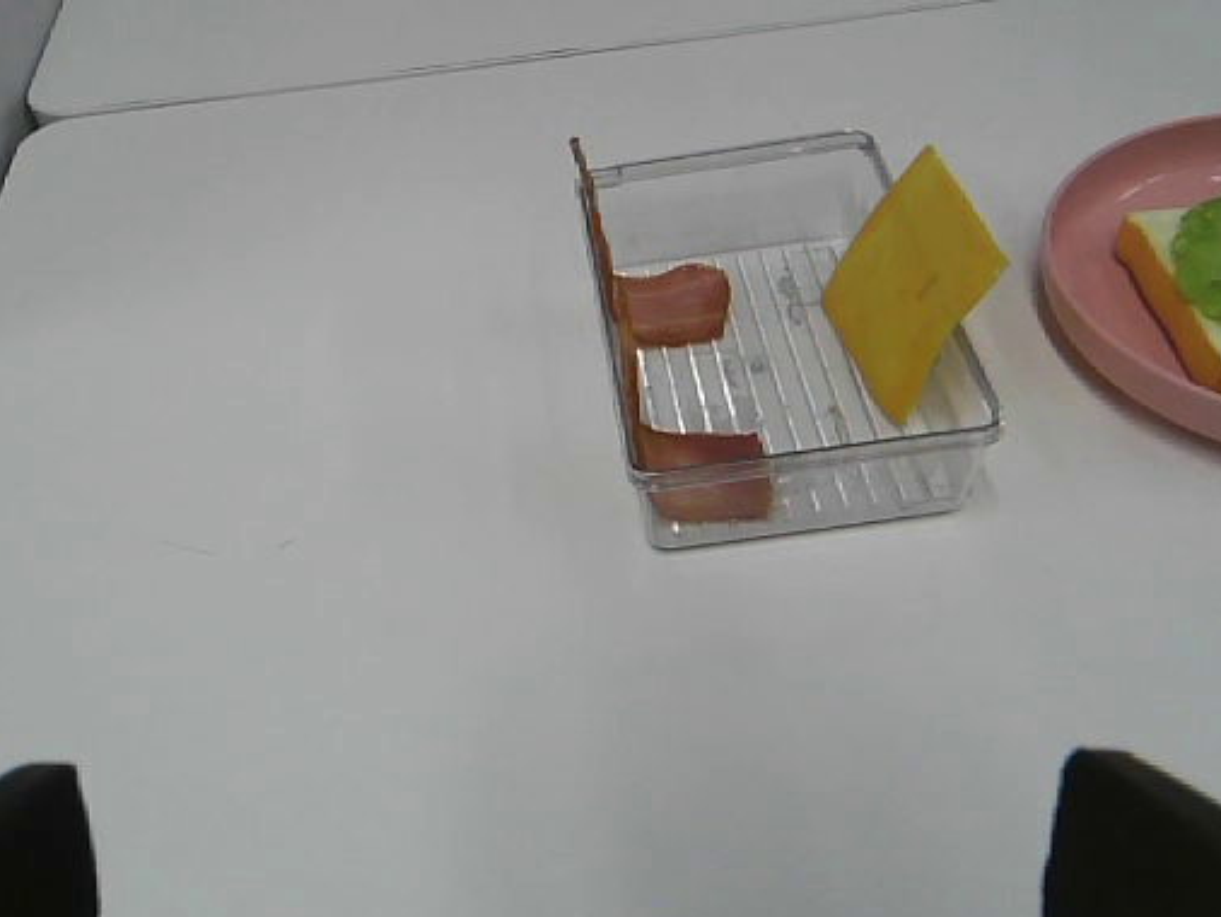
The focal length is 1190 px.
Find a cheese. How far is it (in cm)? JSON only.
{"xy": [913, 276], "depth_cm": 47.2}
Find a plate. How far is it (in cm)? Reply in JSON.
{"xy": [1082, 269], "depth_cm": 52.6}
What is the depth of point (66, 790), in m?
0.12
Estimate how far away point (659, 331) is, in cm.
52.9
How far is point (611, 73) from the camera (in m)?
0.68
